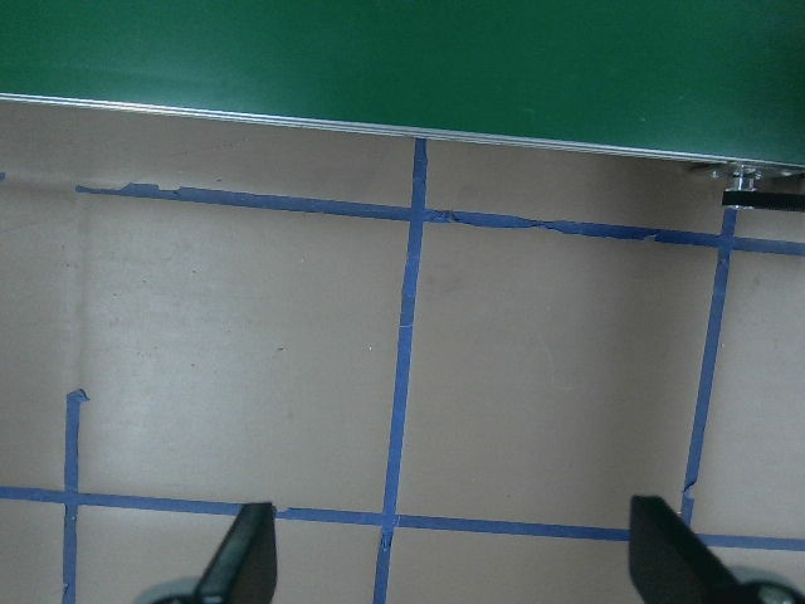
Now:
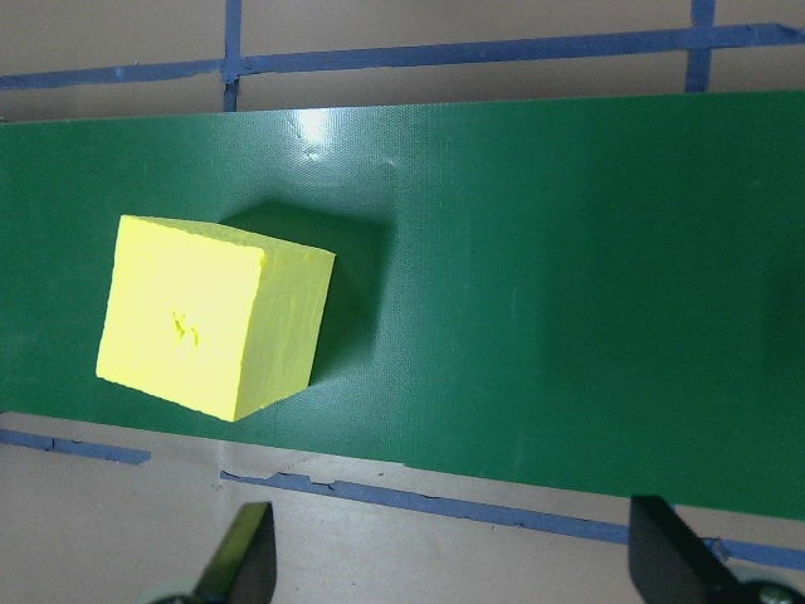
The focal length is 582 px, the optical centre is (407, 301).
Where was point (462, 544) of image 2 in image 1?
[281, 233]
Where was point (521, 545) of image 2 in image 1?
[324, 230]
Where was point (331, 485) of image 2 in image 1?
[177, 193]
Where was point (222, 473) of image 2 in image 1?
[76, 190]
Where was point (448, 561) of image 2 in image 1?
[270, 248]
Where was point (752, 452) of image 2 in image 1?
[460, 98]
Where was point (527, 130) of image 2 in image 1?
out of view
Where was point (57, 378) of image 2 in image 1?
out of view
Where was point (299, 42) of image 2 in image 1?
out of view
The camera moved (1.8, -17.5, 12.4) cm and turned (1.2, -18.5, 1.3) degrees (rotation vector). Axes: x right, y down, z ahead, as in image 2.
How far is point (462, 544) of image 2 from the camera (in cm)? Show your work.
Same point in image 1: (281, 233)
Lens distortion: small
With the camera's turn undone = (281, 233) rotated by (-1.2, 18.5, -1.3) degrees = (470, 247)
Parallax in y = 247 - 544 = -297 px
Pixels from centre = 247 - 301 = -54 px
Depth = (focal length · move down - pixels from centre · move ahead) / parallax = (582 · (-17.5) - (-54) · 12.4) / (-297) = (-10185 - (-669.6)) / (-297) = -9515.4 / (-297) = 32.0 cm
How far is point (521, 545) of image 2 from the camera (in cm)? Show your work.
Same point in image 1: (324, 230)
Lens distortion: small
With the camera's turn undone = (324, 230) rotated by (-1.2, 18.5, -1.3) degrees = (512, 242)
Parallax in y = 242 - 545 = -303 px
Pixels from centre = 242 - 301 = -59 px
Depth = (focal length · move down - pixels from centre · move ahead) / parallax = (582 · (-17.5) - (-59) · 12.4) / (-303) = (-10185 - (-731.6)) / (-303) = -9453.4 / (-303) = 31.2 cm
